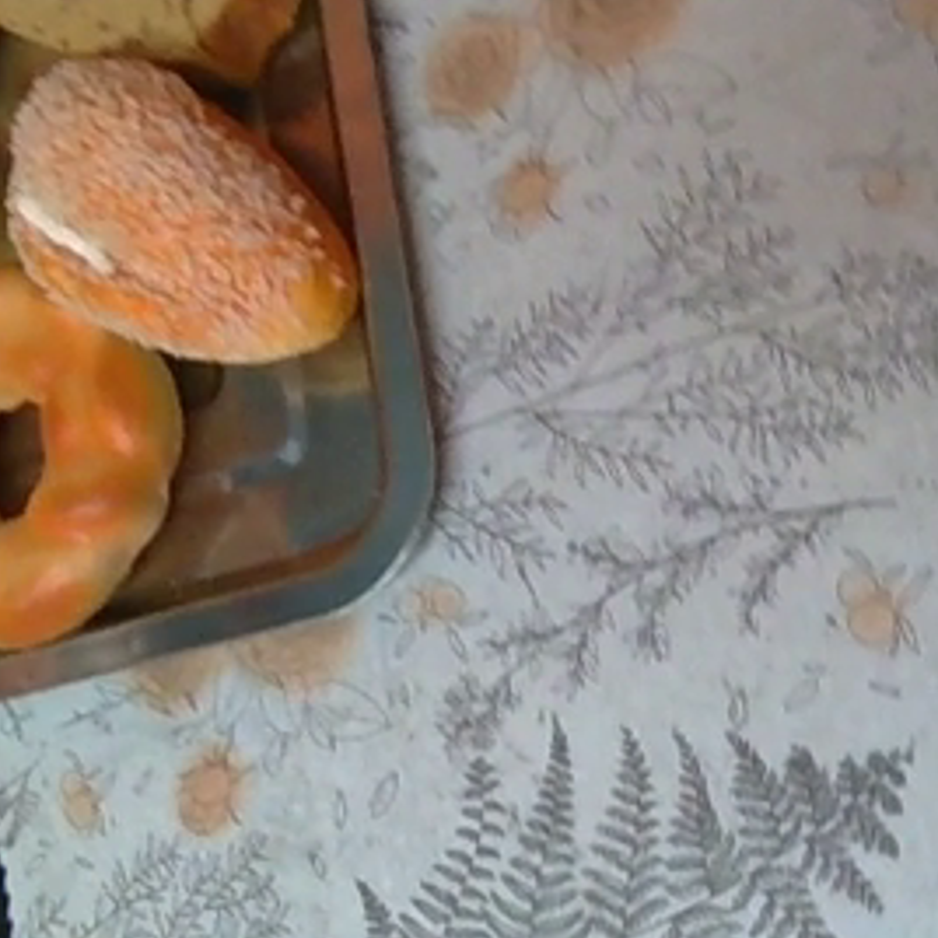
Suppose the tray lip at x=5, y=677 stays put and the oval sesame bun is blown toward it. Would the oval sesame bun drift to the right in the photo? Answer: no
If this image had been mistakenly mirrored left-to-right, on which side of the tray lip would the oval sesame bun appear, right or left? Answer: left
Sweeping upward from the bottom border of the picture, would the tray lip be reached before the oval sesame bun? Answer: yes
